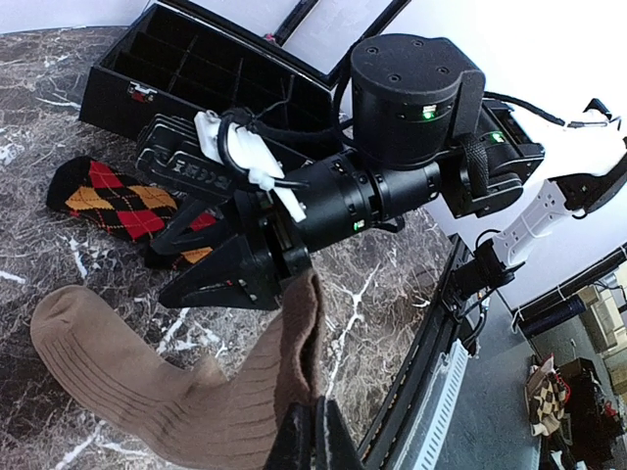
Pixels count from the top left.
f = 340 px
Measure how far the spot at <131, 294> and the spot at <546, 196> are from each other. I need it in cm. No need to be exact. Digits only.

53

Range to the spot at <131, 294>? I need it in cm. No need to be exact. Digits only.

26

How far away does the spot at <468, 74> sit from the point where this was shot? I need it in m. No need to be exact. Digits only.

0.15

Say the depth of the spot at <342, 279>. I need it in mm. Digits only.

444

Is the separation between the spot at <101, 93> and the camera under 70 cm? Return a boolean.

True

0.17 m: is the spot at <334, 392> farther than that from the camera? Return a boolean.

True

